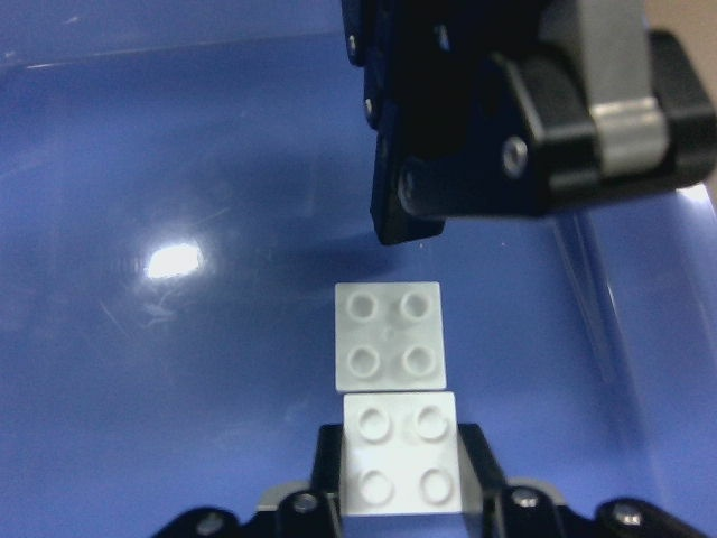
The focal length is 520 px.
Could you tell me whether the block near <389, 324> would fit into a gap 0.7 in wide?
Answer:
Nope
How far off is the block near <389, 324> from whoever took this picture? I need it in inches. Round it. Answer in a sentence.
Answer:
It's 6 in away.
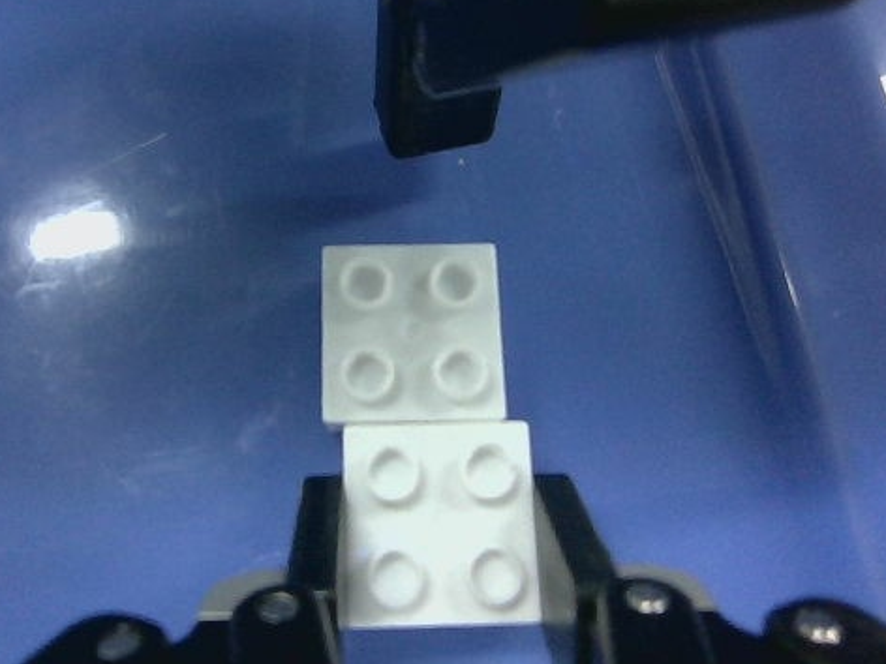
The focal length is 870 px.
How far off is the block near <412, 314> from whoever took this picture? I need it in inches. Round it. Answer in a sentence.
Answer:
It's 6 in away.
